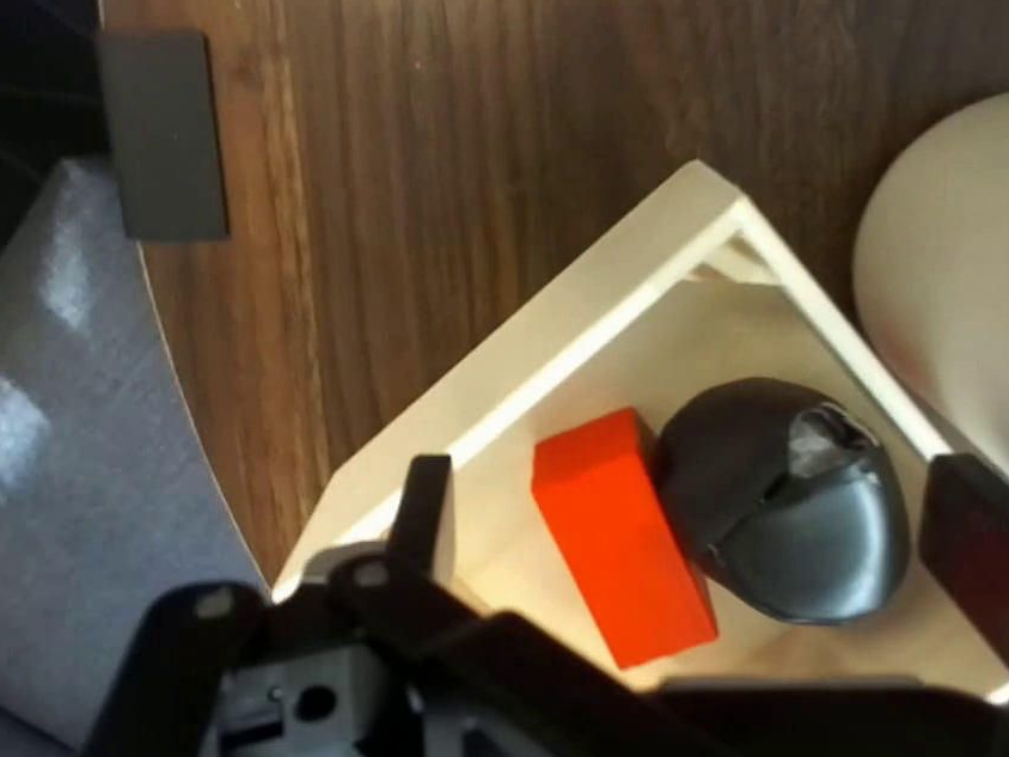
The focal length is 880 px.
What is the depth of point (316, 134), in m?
0.217
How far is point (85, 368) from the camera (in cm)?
83.8
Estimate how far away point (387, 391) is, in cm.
23.9
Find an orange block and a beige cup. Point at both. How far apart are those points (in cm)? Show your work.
Orange block: pixel (624, 537), depth: about 20.7 cm
Beige cup: pixel (1002, 249), depth: about 14.8 cm
Gap in the image plane: about 8.3 cm
Depth gap = 20.7 - 14.8 = 5.9 cm
Distance = sqrt(gap in the image plane^2 + depth gap^2) = sqrt(8.3^2 + 5.9^2) = 10.2 cm
